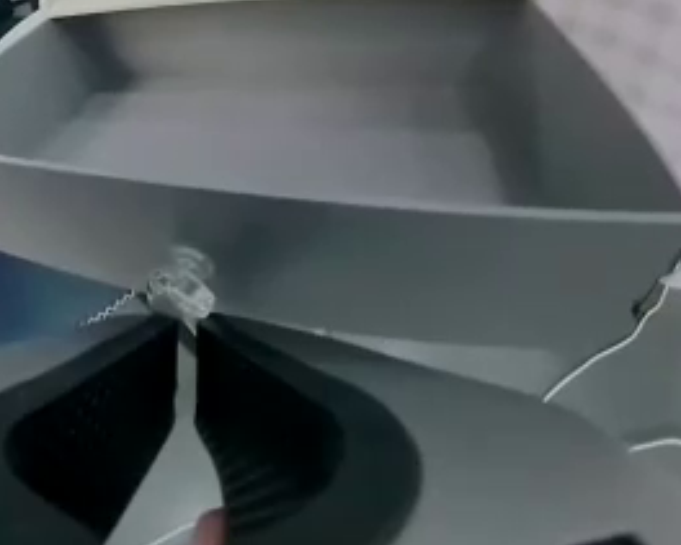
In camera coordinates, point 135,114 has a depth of 0.160 metres.
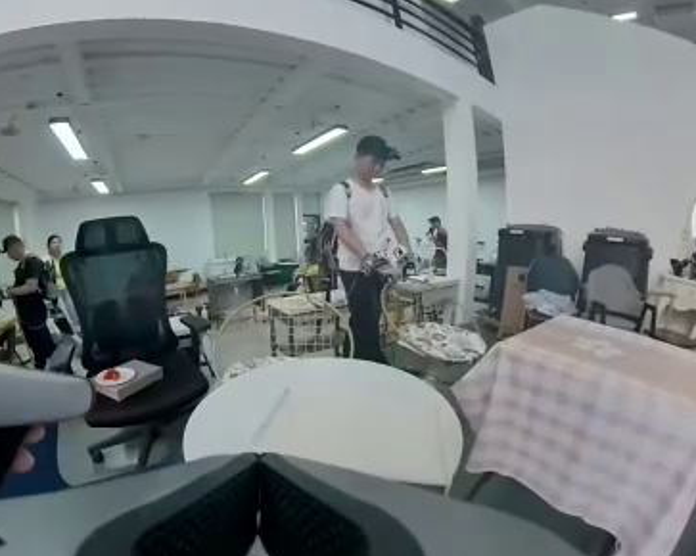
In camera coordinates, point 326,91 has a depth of 3.164 metres.
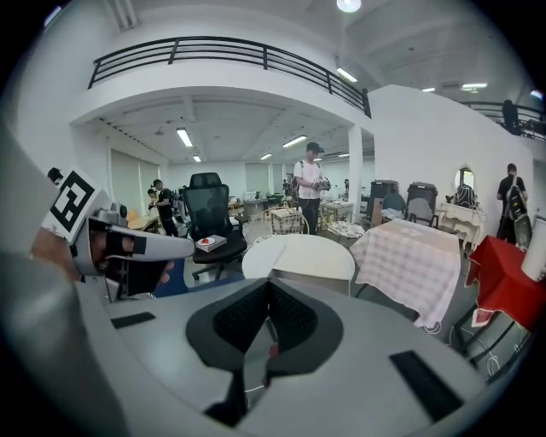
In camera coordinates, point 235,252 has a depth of 1.101 metres.
